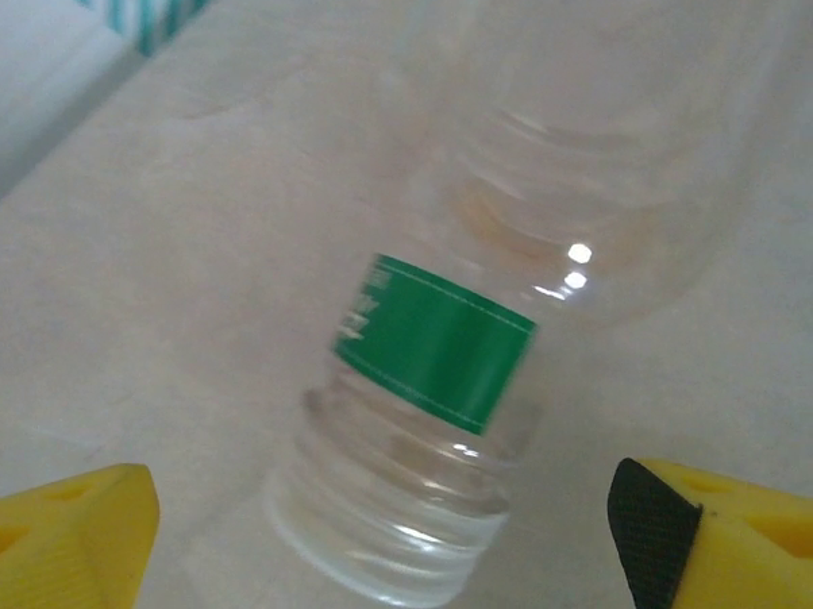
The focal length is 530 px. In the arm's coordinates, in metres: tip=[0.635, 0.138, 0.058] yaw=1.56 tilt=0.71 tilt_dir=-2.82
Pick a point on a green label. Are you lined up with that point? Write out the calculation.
Green label: pixel (438, 345)
Spot straight below the gripper: (383, 489)
Error right in the image ≈ 0.014 m
Error up in the image ≈ 0.023 m
Image right, in the arm's axes = (cos(yaw), sin(yaw)) = (cos(1.56), sin(1.56)) = (0.011, 1.000)
Image up, in the arm's axes = (-sin(yaw), cos(yaw)) = (-1.000, 0.011)
Move = error right · image right + error up · image up = 0.014 · (0.011, 1.000) + 0.023 · (-1.000, 0.011) = (-0.023, 0.014) m
New position = tip + move = (0.635, 0.138) + (-0.023, 0.014) = (0.612, 0.152) m
Length of the move = √((-0.023)² + 0.014²) = 0.027 m
Lined up (within 0.02 m)? 0.027 ≥ 0.02, so no
